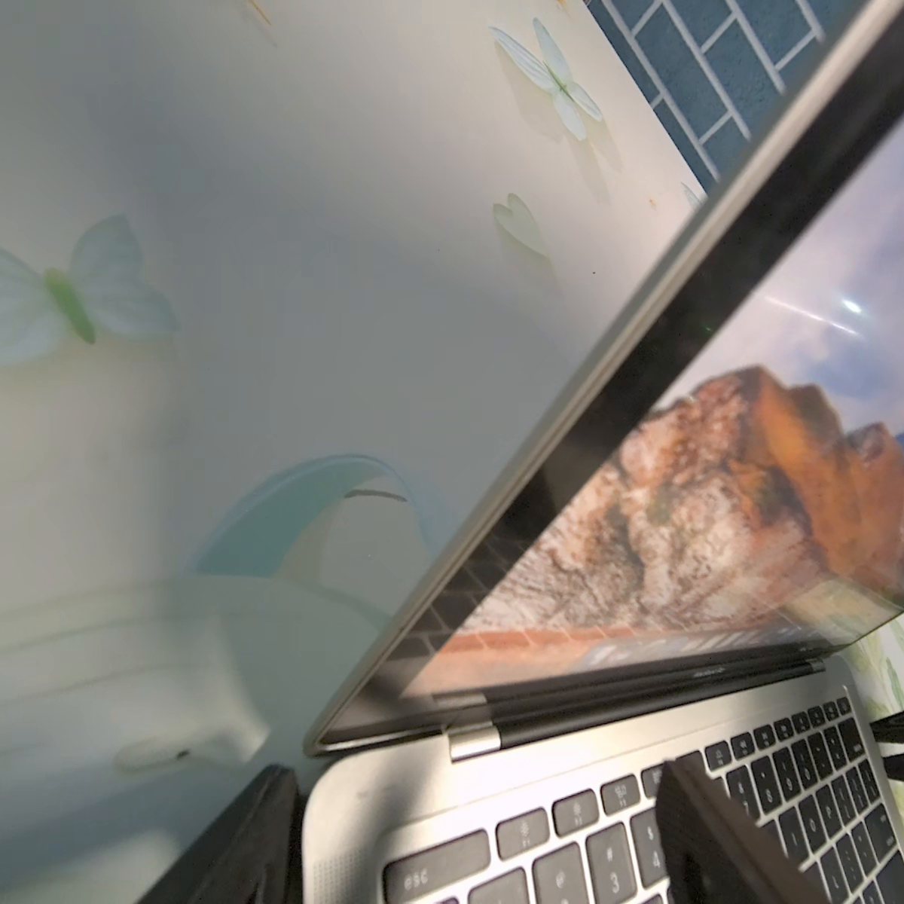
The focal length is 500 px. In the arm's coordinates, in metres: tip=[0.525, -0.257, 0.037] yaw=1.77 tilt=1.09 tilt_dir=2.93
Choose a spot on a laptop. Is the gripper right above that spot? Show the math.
Laptop: at (637, 661)
Going straight down, the gripper lands at: (434, 771)
Offset right in the picture ≈ 0.053 m
Offset up in the picture ≈ 0.024 m
Picture right, in the arm's axes = (cos(yaw), sin(yaw)) = (cos(1.77), sin(1.77)) = (-0.198, 0.980)
Picture up, in the arm's axes = (-sin(yaw), cos(yaw)) = (-0.980, -0.198)
Move = offset right × picture right + offset up × picture up = 0.053 × (-0.198, 0.980) + 0.024 × (-0.980, -0.198) = (-0.034, 0.047) m
Goal = tip + move = (0.525, -0.257) + (-0.034, 0.047) = (0.491, -0.210) m
Length of the move = √((-0.034)² + 0.047²) = 0.058 m
Lined up (within 0.02 m)? 0.058 ≥ 0.02, so no
